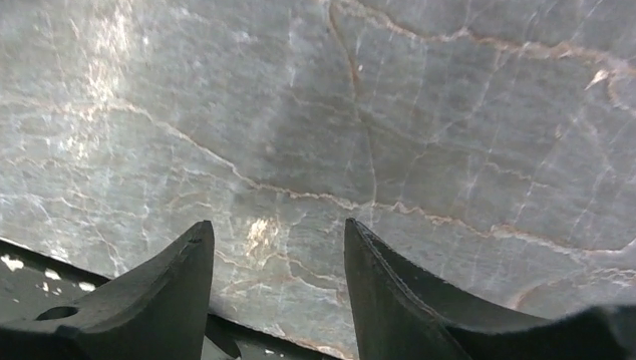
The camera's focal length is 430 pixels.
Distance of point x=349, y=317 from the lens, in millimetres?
Approximately 192 millimetres
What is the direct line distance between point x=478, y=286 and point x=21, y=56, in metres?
Approximately 0.200 metres
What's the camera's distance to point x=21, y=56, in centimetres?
Approximately 14.3 centimetres
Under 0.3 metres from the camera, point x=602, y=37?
Yes
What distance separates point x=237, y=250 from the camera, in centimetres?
Approximately 17.6 centimetres
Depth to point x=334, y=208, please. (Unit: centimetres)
Approximately 17.4 centimetres
